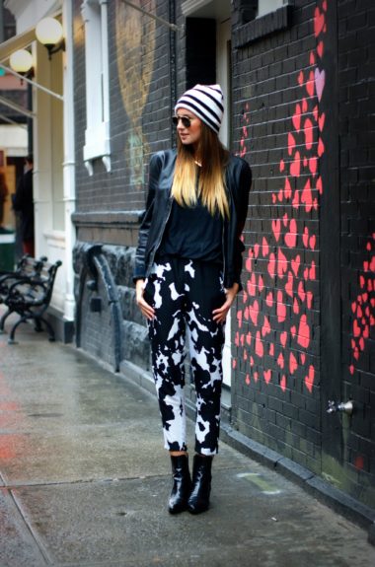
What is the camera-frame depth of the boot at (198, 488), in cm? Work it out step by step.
Edges: (205, 455), (196, 514)
True size across the line of sight ≈ 24.6 cm
Size in pixels = √((205 - 196)² + (514 - 455)²) = 60 px
Focal length ≈ 1180 px
Depth = focal length × true size / size in pixels = 1180 × 24.6 / 60 = 483.8 cm
